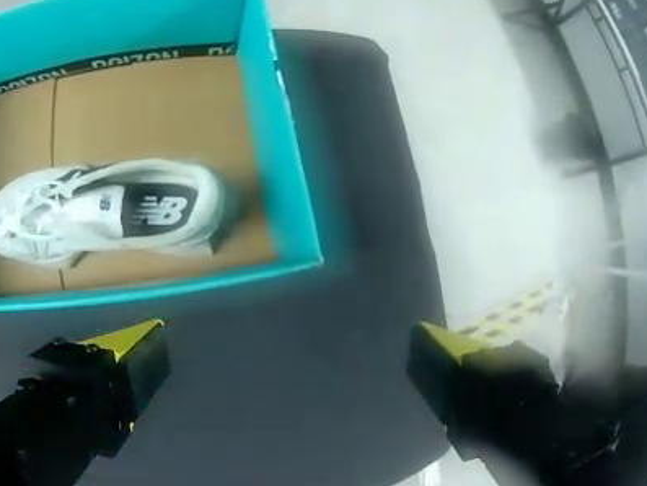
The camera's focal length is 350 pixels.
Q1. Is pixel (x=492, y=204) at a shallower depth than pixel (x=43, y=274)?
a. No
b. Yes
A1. a. No

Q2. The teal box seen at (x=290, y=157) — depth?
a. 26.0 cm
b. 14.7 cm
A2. a. 26.0 cm

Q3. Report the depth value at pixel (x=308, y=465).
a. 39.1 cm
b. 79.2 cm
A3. a. 39.1 cm

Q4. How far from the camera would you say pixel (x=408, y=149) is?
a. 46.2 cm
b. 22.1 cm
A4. a. 46.2 cm

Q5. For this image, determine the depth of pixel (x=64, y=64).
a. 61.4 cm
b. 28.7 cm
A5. b. 28.7 cm

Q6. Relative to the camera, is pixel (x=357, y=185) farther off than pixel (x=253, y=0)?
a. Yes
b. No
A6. a. Yes

